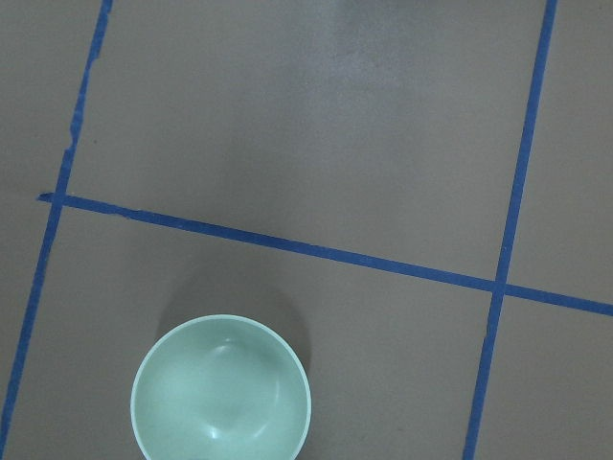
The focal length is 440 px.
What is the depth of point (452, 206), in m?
0.395
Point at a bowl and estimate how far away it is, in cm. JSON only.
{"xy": [222, 393], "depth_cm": 37.8}
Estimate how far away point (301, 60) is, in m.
0.402
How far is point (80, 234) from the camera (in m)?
0.392
